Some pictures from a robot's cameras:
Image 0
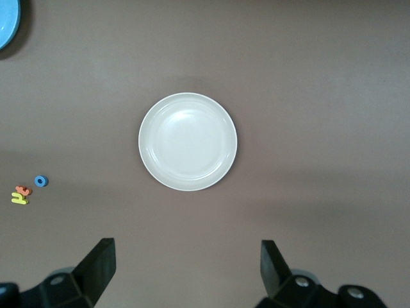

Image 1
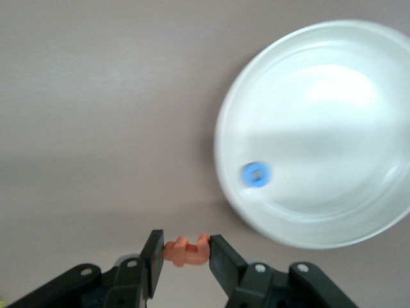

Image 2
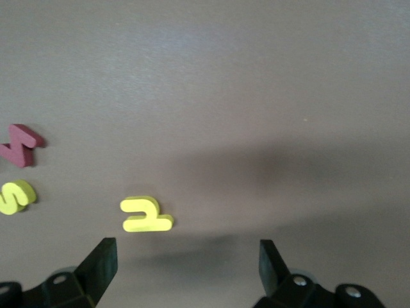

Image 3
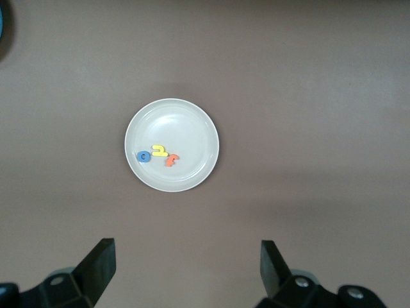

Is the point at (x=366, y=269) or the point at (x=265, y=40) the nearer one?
the point at (x=265, y=40)
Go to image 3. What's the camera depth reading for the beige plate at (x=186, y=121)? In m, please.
0.534 meters
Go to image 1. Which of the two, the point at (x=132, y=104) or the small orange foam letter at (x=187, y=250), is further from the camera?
the point at (x=132, y=104)
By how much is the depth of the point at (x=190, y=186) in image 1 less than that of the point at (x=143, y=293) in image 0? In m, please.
0.335 meters
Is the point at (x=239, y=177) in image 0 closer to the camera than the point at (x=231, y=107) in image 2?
no
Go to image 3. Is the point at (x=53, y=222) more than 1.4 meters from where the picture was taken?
no
